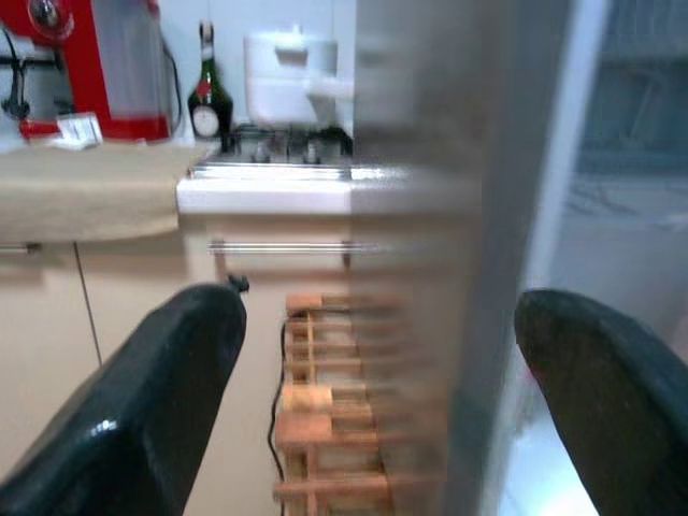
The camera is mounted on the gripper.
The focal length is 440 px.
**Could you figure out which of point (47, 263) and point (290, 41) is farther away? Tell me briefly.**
Point (290, 41) is more distant.

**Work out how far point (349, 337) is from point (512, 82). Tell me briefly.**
Just about 45.6 centimeters.

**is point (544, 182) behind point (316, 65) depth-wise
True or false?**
false

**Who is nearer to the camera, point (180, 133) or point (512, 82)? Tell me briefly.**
Looks like point (512, 82).

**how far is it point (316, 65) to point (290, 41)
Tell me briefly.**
Somewhere around 6.1 centimeters.

